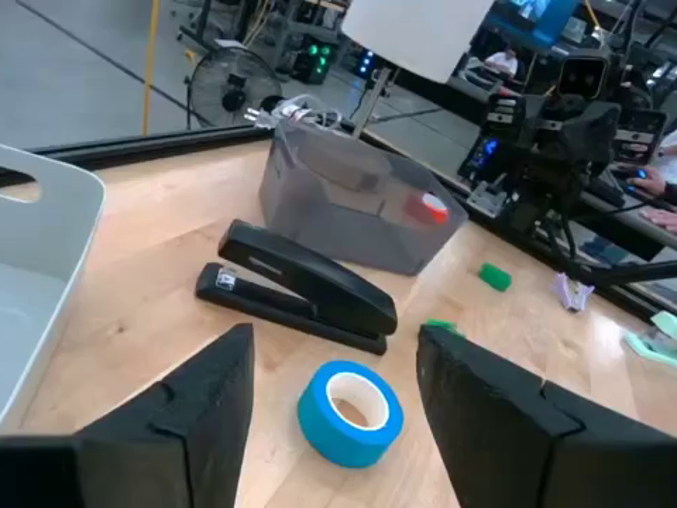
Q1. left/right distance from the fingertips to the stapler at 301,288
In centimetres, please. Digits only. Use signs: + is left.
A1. 0.3

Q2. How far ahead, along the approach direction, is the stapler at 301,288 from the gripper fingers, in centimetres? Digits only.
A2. 20.9

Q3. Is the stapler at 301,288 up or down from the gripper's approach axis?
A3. down

